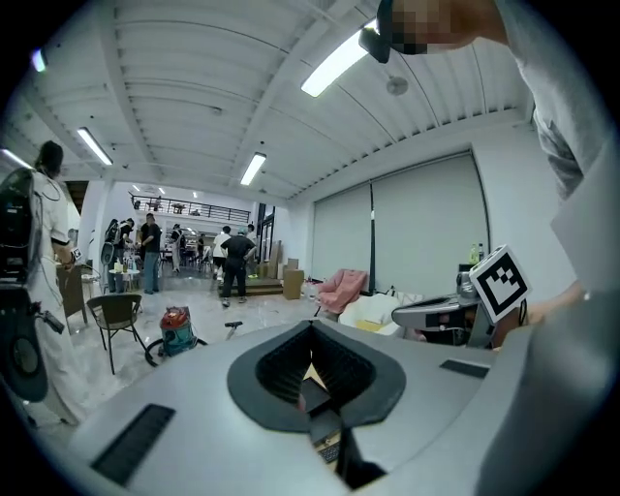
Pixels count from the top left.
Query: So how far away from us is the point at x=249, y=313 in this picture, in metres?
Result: 2.391 metres
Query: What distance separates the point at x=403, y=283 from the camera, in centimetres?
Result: 201.0 centimetres
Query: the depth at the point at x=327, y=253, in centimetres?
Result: 341.9 centimetres
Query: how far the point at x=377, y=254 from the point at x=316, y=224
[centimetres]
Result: 190.3 centimetres
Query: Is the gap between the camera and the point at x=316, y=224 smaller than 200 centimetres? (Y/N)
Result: N
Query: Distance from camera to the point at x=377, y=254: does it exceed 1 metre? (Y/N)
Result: Y
